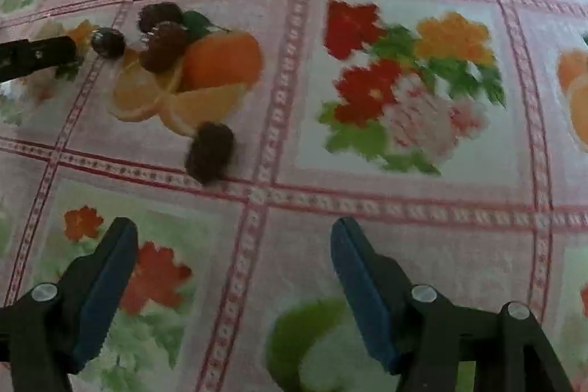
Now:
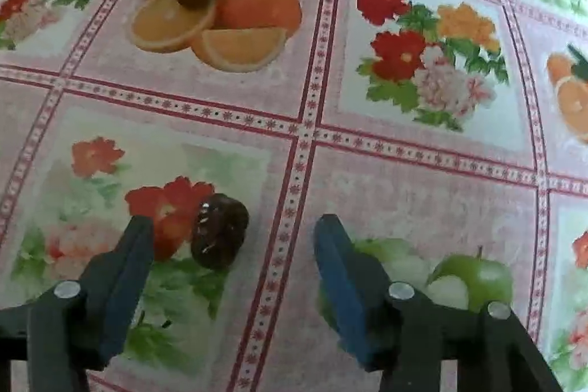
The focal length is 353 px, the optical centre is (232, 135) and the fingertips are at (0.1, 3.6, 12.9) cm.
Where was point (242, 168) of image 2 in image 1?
[198, 233]
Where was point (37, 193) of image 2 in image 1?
[40, 253]
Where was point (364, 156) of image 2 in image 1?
[319, 215]
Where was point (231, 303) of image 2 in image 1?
[186, 356]
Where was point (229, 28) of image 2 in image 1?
[191, 89]
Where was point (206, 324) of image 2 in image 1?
[166, 372]
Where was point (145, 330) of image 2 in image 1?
[120, 371]
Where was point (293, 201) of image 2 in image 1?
[243, 265]
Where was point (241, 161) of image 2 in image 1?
[197, 226]
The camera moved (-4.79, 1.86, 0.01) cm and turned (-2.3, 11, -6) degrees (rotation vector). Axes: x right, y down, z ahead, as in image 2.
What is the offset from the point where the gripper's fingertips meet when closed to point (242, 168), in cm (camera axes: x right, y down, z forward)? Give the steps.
In image 1: (198, 233)
Lens distortion: small
With the camera's turn undone = (198, 233) rotated by (2.3, -11, 6) degrees = (118, 214)
Disparity in x = 118 - 242 = -124 px
Pixels from centre = 118 - 232 = -114 px
Depth = (focal length × move right - pixels from centre × move ahead) / disparity = (353 × (-4.79) - (-114) × 0.01) / (-124) = (-1690.87 - (-1.14)) / (-124) = -1689.73 / (-124) = 13.6 cm
Right of the camera = (x - centre x) × depth / focal length = (242 - 232) × 13.6 / 353 = 0.4 cm
Down from the camera = (y - centre y) × depth / focal length = (168 - 135) × 13.6 / 353 = 1.3 cm
From the fingertips = (right, down, depth) - fingertips = (0.4, 1.3, 13.6) - (0.1, 3.6, 12.9) = (0.3, -2.3, 0.7) cm
Between the fingers? no
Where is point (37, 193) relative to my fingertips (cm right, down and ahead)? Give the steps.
In image 1: (40, 253)
Lens distortion: too large to triangulate
Depth ≈ 13.5 cm
Right of the camera ≈ -8.5 cm
Down from the camera ≈ 2.5 cm
From the fingertips = (right, down, depth) - fingertips = (-8.5, 2.5, 13.5) - (0.1, 3.6, 12.9) = (-8.6, -1.1, 0.6) cm
Between the fingers? no
